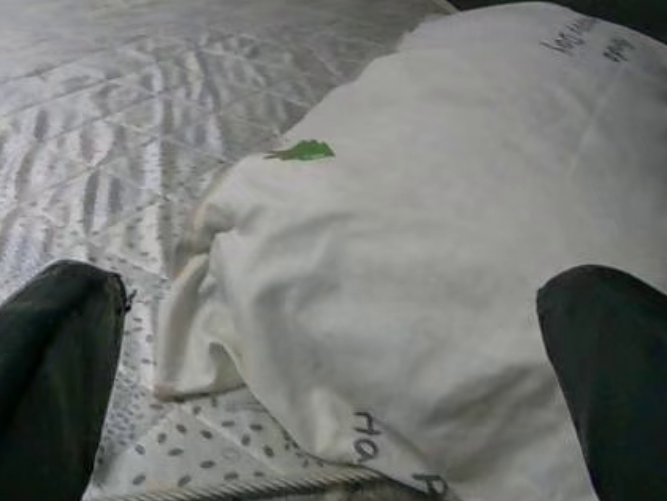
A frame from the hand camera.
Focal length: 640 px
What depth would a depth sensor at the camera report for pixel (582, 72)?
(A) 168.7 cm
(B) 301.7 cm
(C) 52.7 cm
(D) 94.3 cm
(C)

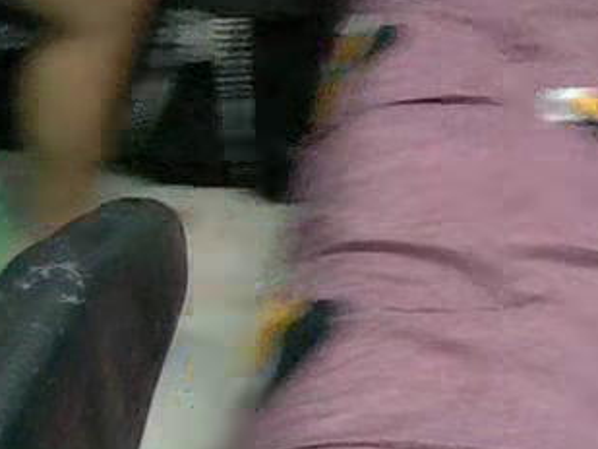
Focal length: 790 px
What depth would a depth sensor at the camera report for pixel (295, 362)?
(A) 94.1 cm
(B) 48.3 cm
(B)

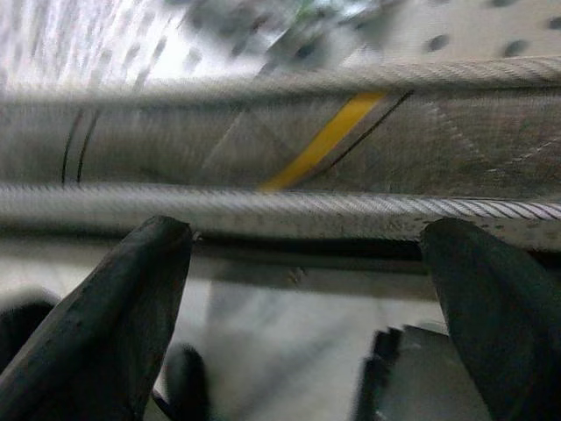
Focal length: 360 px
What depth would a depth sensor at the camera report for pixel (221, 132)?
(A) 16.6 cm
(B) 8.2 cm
(A)

